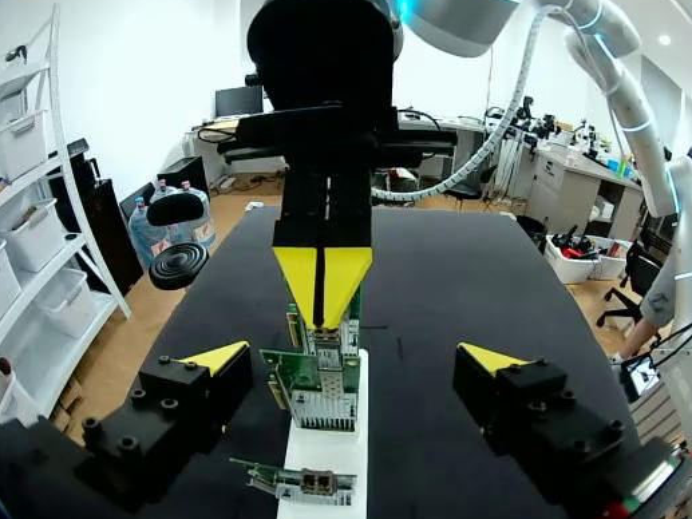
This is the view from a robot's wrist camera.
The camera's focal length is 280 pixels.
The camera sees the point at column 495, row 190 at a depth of 247 centimeters.
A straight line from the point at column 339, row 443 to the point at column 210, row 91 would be 343 centimeters long.
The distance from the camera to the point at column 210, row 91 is 251 centimeters.
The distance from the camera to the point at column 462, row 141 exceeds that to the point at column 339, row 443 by 218 centimeters.
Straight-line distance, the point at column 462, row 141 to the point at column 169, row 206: 254 centimeters.
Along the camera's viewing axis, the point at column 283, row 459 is 23 centimeters out.
